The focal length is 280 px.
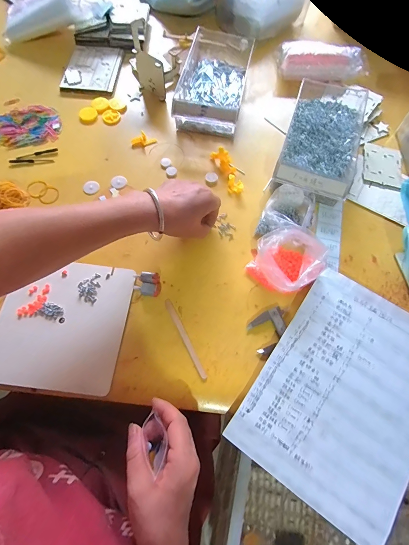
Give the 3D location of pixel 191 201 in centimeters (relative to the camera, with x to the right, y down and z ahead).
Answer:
(-1.7, -9.4, 36.9)

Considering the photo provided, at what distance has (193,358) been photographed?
1.243 feet

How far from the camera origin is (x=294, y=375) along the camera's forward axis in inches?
14.35

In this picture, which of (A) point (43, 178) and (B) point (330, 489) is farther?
(A) point (43, 178)

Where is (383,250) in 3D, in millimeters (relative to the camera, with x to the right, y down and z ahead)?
(299, -36, 463)

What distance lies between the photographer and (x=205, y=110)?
49.2 cm

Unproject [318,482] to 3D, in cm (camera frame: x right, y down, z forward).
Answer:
(13.6, 25.0, 33.1)

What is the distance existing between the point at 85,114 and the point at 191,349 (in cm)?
51.8

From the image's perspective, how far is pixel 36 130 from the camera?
536mm

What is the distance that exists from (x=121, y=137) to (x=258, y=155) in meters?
0.273

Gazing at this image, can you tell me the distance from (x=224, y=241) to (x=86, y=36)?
23.57 inches

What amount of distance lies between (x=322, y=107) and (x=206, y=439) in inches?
25.55

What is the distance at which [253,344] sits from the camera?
0.392 m

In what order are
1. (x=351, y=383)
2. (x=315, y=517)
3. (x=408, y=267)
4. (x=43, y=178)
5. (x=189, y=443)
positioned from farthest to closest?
(x=315, y=517) > (x=43, y=178) > (x=408, y=267) > (x=351, y=383) > (x=189, y=443)

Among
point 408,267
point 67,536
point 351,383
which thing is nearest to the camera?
point 67,536

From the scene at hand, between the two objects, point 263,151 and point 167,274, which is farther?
point 263,151

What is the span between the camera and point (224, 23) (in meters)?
0.701

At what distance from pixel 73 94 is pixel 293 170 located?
50.4cm

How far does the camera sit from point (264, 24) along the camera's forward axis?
2.115ft

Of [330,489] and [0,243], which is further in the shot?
[330,489]

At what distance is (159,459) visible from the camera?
29.2 cm

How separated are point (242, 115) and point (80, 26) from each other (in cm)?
42.1

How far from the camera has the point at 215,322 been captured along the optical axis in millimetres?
404
